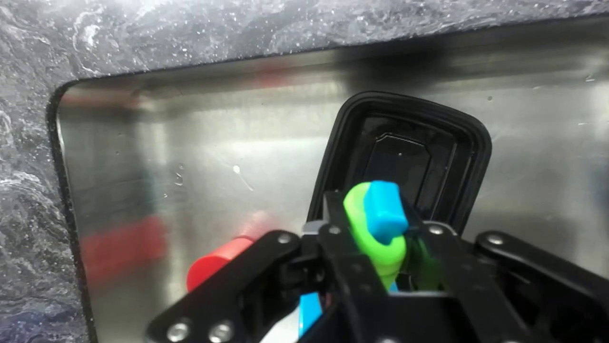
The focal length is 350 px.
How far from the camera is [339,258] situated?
10.2cm

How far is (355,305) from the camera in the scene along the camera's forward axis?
82mm

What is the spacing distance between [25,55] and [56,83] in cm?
4.0

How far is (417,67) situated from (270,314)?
32.6cm

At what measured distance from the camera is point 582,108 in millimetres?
343

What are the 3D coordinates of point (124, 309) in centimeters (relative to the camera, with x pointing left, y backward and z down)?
(22.5, -43.7, 17.0)

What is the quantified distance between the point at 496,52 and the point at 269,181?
285 mm

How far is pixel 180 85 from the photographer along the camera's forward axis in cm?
38.7

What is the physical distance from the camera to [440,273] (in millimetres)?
103

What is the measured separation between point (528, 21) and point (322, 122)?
224 mm

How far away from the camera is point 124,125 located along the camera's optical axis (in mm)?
407

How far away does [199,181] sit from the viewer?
0.47 meters

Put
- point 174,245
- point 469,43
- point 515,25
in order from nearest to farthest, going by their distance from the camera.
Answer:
point 515,25 → point 469,43 → point 174,245

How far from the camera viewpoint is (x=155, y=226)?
475 mm

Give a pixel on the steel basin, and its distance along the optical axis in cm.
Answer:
(214, 142), 43.9 cm

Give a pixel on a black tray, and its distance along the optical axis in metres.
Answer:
[409,152], 0.398 metres

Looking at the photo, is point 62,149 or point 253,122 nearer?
point 62,149

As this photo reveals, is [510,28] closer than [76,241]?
Yes

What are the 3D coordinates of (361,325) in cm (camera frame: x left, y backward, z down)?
(-1.2, -7.4, 3.2)
